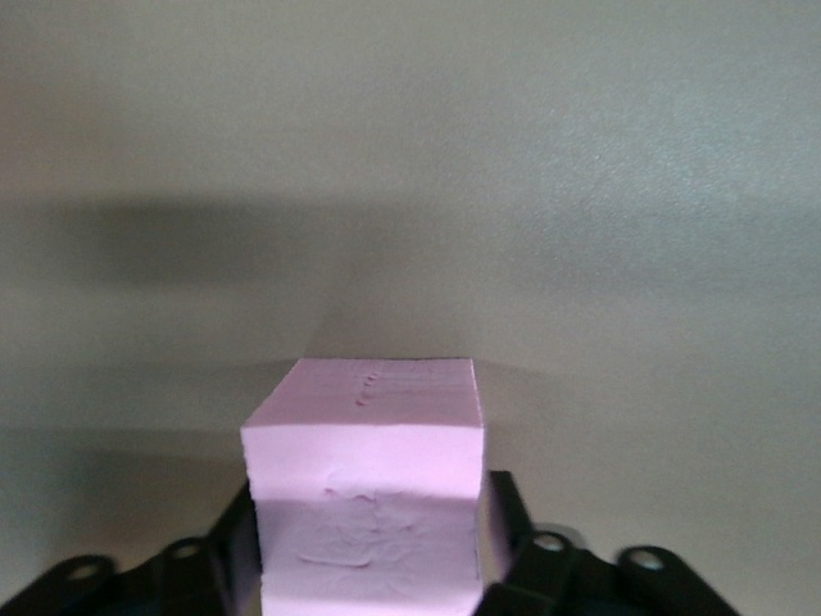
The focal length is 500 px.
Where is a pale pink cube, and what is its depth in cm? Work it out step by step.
Position in the image: (366, 496)
Opposite edges: (250, 487), (484, 487)
Apparent size = 484 - 250 = 234 px
True size ≈ 6.0 cm
Depth = focal length × true size / apparent size = 500 × 6.0 / 234 = 12.8 cm
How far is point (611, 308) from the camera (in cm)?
17.5
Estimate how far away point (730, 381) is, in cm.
17.9
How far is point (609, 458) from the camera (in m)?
0.187
